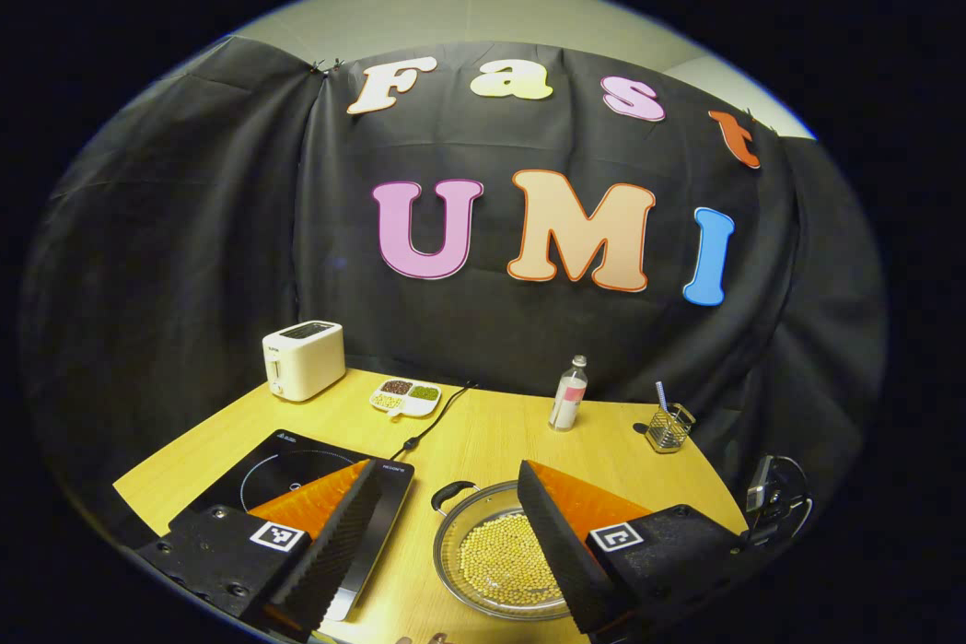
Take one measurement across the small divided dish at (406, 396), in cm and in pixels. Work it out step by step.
Real size ≈ 16.1 cm
Opposite edges: (370, 398), (440, 398)
Apparent size = 440 − 370 = 70 px
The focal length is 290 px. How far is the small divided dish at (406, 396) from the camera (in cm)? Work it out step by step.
Distance = focal length × real size ÷ apparent size = 290 × 16.1 ÷ 70 = 66.7 cm
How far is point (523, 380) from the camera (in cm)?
75.1
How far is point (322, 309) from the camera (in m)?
0.861
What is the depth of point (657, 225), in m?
0.512
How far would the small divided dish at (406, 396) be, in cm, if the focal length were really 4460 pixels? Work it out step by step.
Distance = focal length × real size ÷ apparent size = 4460 × 16.1 ÷ 70 = 1025.8 cm
